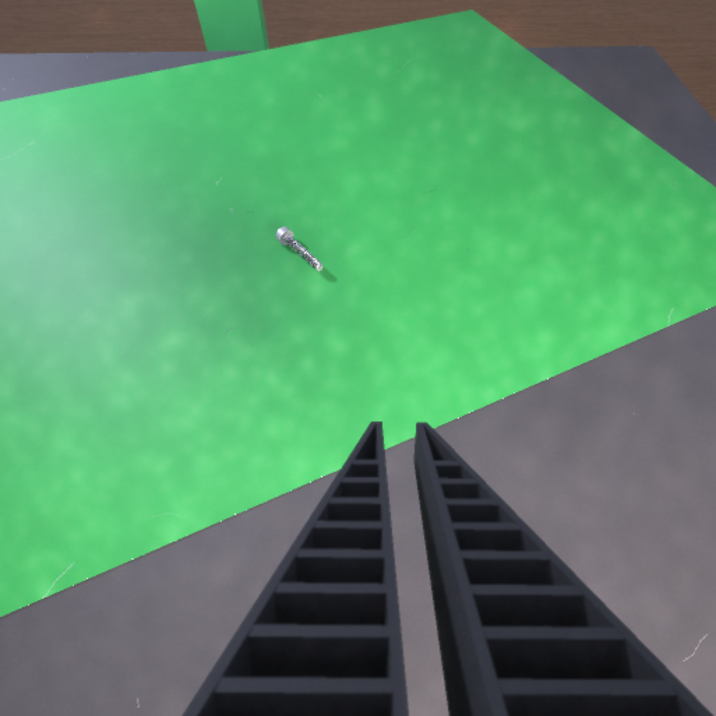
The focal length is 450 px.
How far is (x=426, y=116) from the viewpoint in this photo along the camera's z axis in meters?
0.340

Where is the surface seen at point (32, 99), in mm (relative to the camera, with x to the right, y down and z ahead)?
(-255, -202, 356)

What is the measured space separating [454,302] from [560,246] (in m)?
0.080

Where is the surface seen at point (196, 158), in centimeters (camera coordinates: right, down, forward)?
(-11.2, -13.8, 31.4)

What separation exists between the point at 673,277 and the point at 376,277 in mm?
168

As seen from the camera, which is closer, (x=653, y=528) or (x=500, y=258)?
(x=653, y=528)

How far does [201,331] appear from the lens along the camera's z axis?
234 mm

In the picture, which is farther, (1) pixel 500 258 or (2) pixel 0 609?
(1) pixel 500 258

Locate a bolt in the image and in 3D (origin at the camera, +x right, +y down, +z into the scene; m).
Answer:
(297, 247), at (-0.034, -0.063, 0.256)

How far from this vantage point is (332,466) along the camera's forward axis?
19.5 cm

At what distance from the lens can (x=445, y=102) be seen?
13.81 inches

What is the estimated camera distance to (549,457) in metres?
0.196

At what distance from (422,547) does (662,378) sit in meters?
0.144

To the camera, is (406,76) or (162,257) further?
(406,76)

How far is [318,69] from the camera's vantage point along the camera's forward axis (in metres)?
0.380

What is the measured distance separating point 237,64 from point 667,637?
0.467 m

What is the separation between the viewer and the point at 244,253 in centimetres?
26.4

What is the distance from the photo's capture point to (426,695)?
0.500 ft
